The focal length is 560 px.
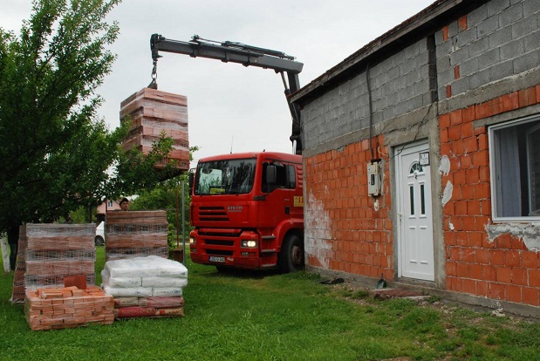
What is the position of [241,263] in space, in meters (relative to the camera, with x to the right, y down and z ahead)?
(-0.63, 1.83, 12.31)

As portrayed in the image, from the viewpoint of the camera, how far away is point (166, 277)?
315 inches

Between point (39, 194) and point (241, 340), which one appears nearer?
point (241, 340)

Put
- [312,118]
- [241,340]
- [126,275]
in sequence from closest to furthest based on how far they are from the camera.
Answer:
[241,340]
[126,275]
[312,118]

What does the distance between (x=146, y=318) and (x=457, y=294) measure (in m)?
4.25

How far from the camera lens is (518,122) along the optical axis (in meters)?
6.53

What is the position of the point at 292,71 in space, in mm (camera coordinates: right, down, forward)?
(674, -3215, 16554)

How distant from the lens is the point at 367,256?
9795 millimetres

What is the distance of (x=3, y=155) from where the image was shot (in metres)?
9.05

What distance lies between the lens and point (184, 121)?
431 inches

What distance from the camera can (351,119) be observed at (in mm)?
10508

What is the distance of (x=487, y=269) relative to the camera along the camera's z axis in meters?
6.90

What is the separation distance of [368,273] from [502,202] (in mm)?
3418

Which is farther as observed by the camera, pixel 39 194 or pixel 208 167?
pixel 208 167

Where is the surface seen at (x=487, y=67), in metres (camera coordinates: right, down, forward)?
(2.74, -1.42, 6.98)

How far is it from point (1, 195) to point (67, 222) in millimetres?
1217

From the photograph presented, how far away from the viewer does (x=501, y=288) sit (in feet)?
21.9

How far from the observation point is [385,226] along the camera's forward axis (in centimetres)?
927

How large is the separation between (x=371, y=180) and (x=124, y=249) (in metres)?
4.37

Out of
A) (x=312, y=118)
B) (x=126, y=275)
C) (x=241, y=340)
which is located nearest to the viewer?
(x=241, y=340)

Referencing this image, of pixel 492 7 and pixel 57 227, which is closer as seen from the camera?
pixel 492 7

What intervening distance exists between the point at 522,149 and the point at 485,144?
0.50 metres

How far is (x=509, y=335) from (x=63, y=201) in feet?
24.0
